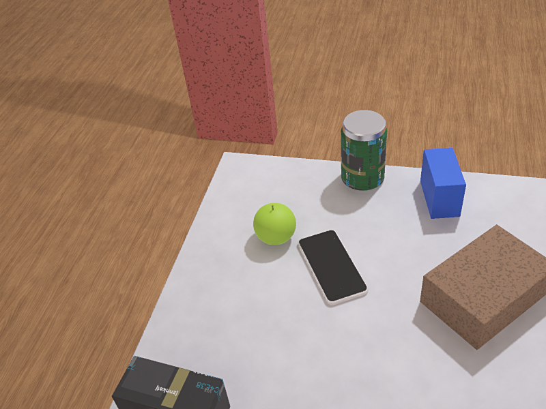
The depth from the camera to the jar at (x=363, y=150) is 1.01 meters.
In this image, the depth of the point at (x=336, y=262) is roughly 0.96 meters.
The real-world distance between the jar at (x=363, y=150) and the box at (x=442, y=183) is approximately 0.14 meters.
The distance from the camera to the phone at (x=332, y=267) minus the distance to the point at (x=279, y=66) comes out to -1.70 meters.
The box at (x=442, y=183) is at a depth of 0.97 meters.
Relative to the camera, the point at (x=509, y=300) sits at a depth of 0.81 meters.
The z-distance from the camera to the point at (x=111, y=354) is 1.66 meters.
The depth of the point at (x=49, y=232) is 2.02 meters.
